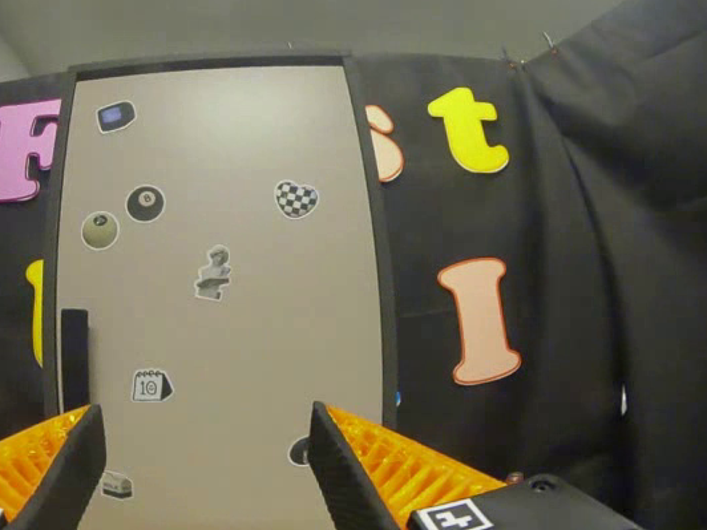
Input: Is the dark vertical handle located at 73,357 or is the surface at 429,114 the farther one from the camera?
Output: surface at 429,114
Input: distance the dark vertical handle located at 73,357 and the tall shoe cabinet located at 219,330
(in cm)
Output: 15.6
Input: Depth to the tall shoe cabinet located at 219,330, please. (in cm)
Output: 42.4
Input: Depth to the surface at 239,185, please. (in cm)
Output: 45.4
Input: Checking: how far is the surface at 271,102 from my camera right now? (in cm)
Output: 48.0
Input: Please tell me whether the surface at 581,359 or the surface at 158,508 is farther from the camera.
Output: surface at 581,359
Input: Depth of the surface at 448,363 from the viewer? (in cm)
Output: 93.7
Input: Please tell me the depth of the surface at 156,209 as seen from the camera. (in cm)
Output: 42.9
